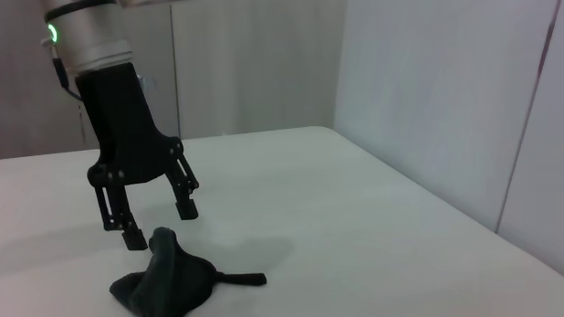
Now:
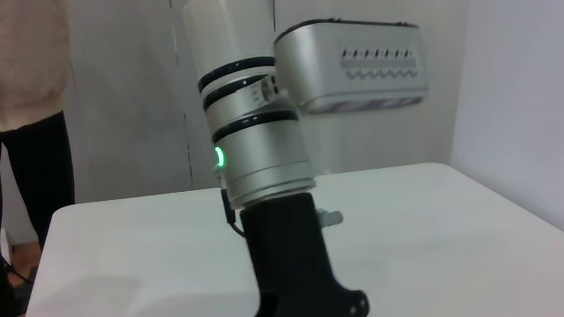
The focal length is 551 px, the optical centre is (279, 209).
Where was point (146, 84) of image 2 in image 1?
[29, 37]
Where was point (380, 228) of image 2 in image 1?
[263, 187]
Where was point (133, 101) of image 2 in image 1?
[15, 55]
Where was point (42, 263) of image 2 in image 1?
out of view
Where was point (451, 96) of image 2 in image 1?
[336, 62]
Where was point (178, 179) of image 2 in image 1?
[68, 140]
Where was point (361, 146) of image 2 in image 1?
[256, 109]
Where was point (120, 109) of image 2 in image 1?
[1, 63]
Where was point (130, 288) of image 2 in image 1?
[7, 247]
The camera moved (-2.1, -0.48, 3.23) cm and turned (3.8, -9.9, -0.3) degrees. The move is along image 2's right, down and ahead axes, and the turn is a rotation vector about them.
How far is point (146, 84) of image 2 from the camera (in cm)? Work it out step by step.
Match in image 1: (29, 37)
Lens distortion: small
With the camera's turn undone = (29, 37) rotated by (-3.8, 9.9, 0.3) degrees = (140, 84)
Shift in x = 140 - 146 = -6 px, too small to triangulate
Depth by eye ≈ 195.9 cm
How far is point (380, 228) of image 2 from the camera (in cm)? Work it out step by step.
Match in image 1: (263, 187)
Lens distortion: small
With the camera's turn undone = (263, 187) rotated by (-3.8, 9.9, 0.3) degrees = (359, 224)
Shift in x = 359 - 380 = -21 px
Pixels from centre = 359 - 279 = 80 px
Depth = (focal length * move right - pixels from centre * move ahead) / shift = (551 * (-2.1) - 80 * 3.23) / (-21) = (-1157.1 - 258.4) / (-21) = -1415.5 / (-21) = 67.4 cm
